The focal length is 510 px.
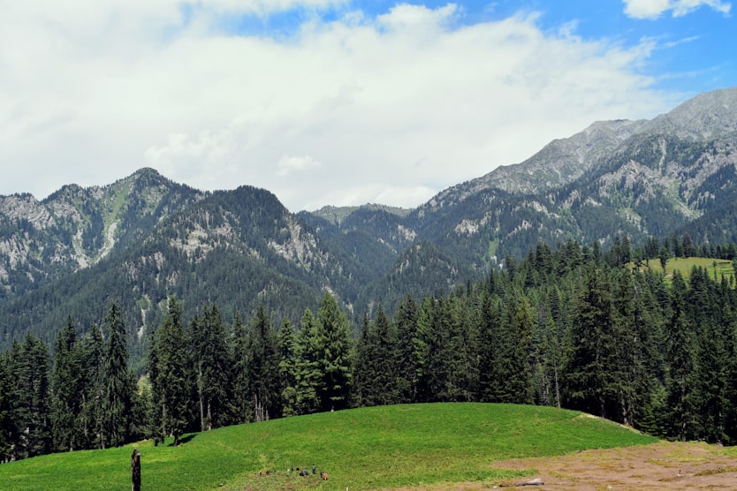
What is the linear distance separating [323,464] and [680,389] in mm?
54309

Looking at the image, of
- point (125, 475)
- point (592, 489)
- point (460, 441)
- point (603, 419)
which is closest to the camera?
point (592, 489)

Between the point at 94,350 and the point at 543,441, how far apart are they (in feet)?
214

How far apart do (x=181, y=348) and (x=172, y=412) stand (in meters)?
10.3

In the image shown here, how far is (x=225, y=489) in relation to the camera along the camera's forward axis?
4204cm

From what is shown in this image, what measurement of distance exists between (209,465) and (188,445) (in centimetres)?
1402

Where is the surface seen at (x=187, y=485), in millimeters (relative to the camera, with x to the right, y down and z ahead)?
(-15803, 20969, 42830)

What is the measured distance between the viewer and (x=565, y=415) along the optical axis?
213ft

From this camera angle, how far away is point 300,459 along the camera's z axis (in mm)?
49835

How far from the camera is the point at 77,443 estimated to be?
7360 centimetres

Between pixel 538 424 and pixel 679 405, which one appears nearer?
pixel 538 424

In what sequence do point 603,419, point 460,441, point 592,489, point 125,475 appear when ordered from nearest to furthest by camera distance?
point 592,489
point 125,475
point 460,441
point 603,419

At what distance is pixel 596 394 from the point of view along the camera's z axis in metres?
71.2

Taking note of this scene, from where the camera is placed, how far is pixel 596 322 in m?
73.9

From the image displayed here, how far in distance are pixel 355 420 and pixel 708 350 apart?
160ft

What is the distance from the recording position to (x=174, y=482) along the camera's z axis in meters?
43.4

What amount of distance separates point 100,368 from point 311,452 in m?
41.0

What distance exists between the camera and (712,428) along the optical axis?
67702 millimetres

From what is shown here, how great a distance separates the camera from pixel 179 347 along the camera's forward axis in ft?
248

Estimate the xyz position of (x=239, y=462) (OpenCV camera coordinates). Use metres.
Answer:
(-13.25, 22.18, 50.43)

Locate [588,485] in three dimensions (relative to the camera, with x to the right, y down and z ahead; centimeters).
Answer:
(1582, 1739, 3691)

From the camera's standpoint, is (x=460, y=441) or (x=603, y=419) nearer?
(x=460, y=441)
